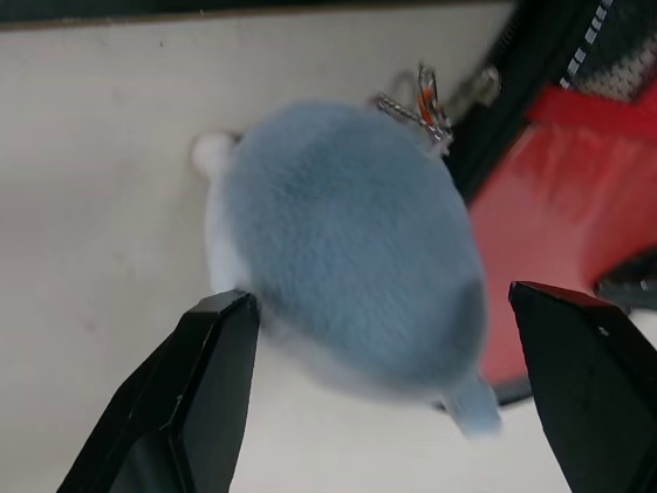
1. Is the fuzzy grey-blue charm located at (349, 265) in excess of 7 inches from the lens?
No.
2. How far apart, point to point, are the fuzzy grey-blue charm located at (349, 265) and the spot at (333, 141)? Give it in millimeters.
roughly 29 millimeters
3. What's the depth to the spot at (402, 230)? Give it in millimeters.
96 millimeters, roughly.
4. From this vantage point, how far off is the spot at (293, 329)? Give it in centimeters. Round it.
The camera is 10 centimeters from the spot at (293, 329).
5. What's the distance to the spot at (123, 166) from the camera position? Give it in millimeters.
Roughly 138 millimeters.
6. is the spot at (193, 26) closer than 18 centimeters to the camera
Yes.
